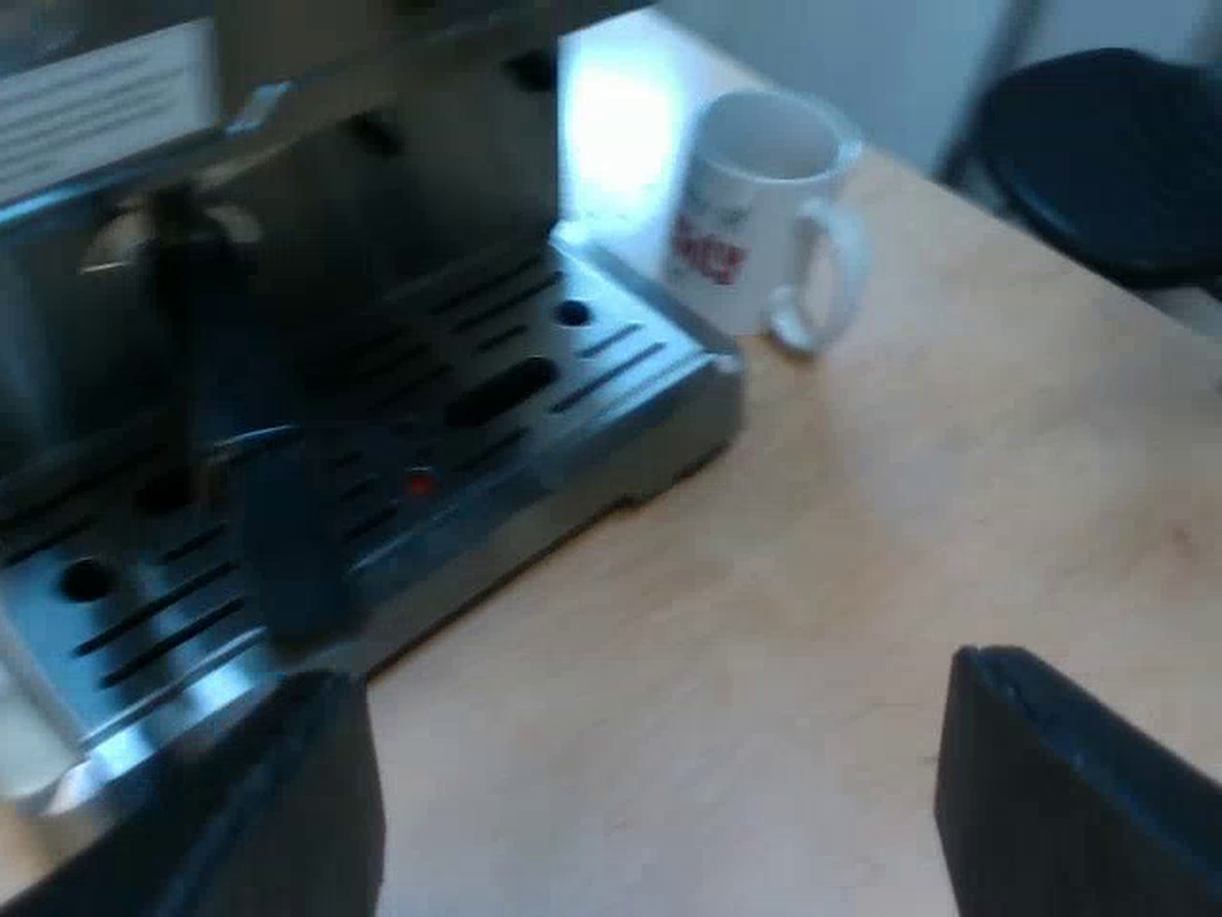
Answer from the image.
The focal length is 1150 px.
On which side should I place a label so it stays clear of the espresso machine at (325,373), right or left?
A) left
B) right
B
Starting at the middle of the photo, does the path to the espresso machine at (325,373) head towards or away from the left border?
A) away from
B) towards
B
